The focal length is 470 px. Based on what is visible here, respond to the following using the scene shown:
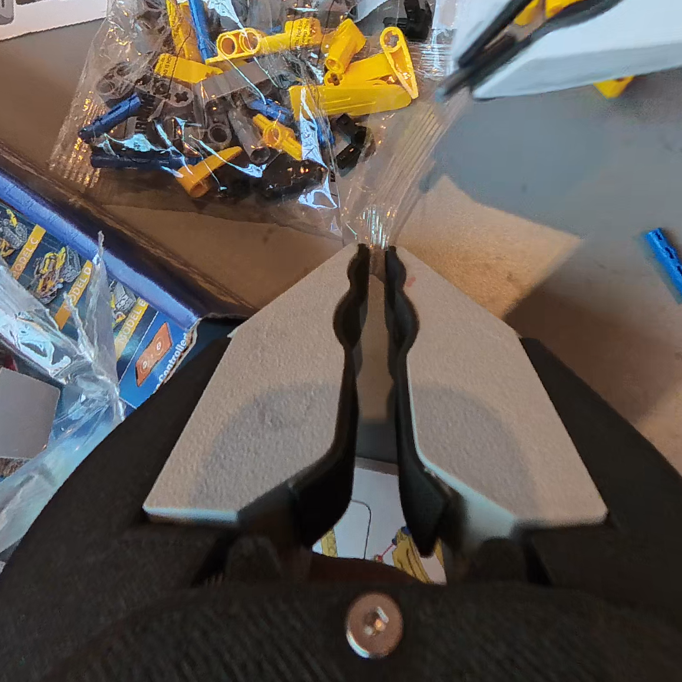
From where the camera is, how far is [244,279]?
0.162 metres

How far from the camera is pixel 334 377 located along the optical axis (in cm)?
8.7

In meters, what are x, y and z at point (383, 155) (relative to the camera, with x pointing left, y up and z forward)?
(-0.015, 0.063, 0.153)

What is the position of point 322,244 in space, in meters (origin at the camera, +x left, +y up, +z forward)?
(0.006, 0.033, 0.157)

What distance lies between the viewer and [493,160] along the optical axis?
5.74 inches

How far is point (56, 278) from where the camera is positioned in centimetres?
11.0

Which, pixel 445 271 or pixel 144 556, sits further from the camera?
pixel 445 271

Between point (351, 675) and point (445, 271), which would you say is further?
point (445, 271)

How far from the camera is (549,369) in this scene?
0.086 meters

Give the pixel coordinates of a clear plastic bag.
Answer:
(242, 71)

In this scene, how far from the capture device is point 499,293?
14.5 centimetres

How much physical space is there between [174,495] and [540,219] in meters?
0.127

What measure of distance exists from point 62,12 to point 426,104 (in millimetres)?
147

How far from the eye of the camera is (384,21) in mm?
147

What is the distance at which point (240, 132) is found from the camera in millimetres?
146

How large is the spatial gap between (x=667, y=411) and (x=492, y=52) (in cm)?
11.1

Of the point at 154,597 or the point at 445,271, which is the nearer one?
the point at 154,597
